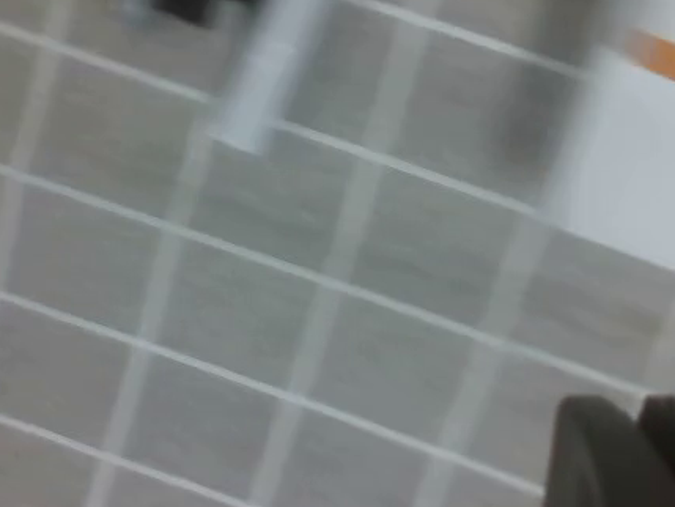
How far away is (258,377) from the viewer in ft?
0.992

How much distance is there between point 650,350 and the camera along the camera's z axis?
0.964 ft

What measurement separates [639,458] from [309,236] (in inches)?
7.91

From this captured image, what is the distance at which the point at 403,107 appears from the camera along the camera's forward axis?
0.927 ft

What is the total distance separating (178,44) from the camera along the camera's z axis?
279 millimetres

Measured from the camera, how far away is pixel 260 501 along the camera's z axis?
0.312m

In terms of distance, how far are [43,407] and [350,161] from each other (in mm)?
130

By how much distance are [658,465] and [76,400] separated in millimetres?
245

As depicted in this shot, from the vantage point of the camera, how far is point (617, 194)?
28.1cm

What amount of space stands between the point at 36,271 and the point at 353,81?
11.6 cm

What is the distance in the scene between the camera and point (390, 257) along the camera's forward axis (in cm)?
29.2

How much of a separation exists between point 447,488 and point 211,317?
0.307 ft

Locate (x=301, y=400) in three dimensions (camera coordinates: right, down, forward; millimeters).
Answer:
(-12, 47, 304)

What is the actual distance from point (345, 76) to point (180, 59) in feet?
0.161

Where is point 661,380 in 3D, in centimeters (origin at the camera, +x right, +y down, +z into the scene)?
(9.7, 3.8, 29.5)

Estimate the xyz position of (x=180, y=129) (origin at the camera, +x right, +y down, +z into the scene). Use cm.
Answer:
(-4.7, -3.7, 28.5)

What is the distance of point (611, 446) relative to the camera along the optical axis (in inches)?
3.88

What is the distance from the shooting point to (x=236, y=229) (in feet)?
0.956
